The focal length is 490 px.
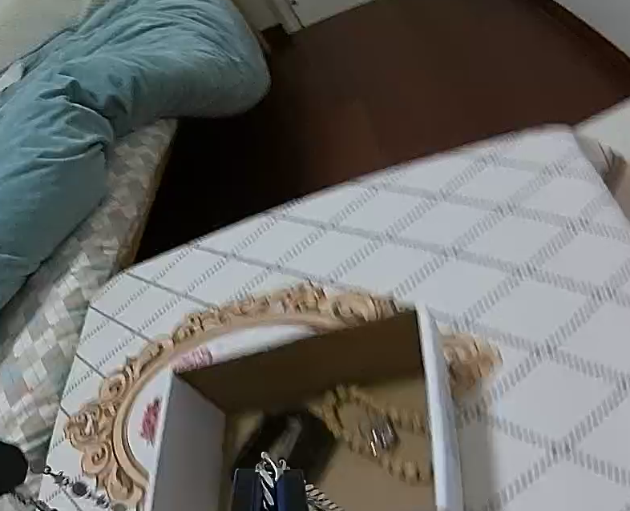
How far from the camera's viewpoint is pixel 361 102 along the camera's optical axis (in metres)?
1.513

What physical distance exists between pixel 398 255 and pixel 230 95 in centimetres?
90.7

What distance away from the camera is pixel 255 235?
0.506 m

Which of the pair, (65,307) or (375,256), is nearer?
(375,256)

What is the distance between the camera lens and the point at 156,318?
49.2cm

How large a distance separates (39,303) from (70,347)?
9.3 cm

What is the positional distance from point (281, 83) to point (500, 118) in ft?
3.123

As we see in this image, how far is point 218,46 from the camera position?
3.945 feet

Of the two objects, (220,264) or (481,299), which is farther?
(220,264)

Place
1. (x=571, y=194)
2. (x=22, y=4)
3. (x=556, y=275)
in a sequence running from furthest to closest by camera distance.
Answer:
(x=22, y=4), (x=571, y=194), (x=556, y=275)

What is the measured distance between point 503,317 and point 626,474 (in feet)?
0.453

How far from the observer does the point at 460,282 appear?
1.192ft

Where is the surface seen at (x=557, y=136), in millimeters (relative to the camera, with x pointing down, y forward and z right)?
(-122, 421, 228)

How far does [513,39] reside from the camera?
143.4cm

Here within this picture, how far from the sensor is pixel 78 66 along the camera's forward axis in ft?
2.518

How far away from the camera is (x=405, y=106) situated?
1.397 metres

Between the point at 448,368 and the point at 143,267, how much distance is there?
0.389 m

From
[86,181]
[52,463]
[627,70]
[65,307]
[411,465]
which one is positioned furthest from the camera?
[627,70]

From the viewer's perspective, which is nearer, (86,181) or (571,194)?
(571,194)

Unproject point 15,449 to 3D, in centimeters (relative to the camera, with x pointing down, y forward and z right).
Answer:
(6.7, 14.6, -10.9)

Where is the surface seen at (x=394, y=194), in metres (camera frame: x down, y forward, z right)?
(-0.058, 0.457, 0.074)

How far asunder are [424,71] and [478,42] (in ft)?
0.780

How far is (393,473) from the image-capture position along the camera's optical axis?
0.929 ft
